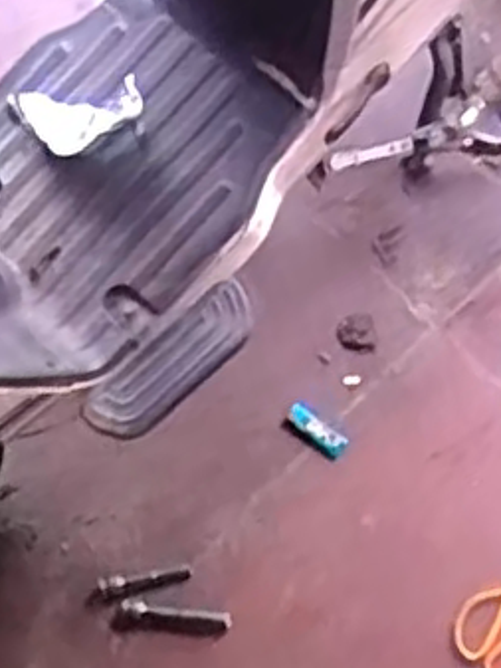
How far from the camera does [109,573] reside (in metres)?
1.371

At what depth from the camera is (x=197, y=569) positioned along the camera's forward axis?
4.479 feet

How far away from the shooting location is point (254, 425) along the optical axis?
1.410 m

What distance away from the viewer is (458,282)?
1409 millimetres

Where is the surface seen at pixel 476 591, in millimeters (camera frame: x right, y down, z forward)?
(260, 296, 1298)

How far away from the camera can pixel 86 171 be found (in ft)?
3.889

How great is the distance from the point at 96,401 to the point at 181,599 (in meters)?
0.340

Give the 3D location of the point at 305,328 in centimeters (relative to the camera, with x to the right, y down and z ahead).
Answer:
(7.0, -0.6, 144.8)

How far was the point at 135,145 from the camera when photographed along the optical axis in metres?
1.181

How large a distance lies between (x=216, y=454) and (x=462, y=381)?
0.310 meters

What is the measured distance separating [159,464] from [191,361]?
318mm

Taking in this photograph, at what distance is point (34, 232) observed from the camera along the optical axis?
119.5cm

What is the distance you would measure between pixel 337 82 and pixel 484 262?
0.367 m

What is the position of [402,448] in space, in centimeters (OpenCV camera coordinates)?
(18.3, 13.8, 136.8)

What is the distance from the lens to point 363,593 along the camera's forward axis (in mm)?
1323

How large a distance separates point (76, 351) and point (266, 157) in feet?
0.889

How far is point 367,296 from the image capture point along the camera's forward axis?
144.0 cm

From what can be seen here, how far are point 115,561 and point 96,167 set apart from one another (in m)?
0.478
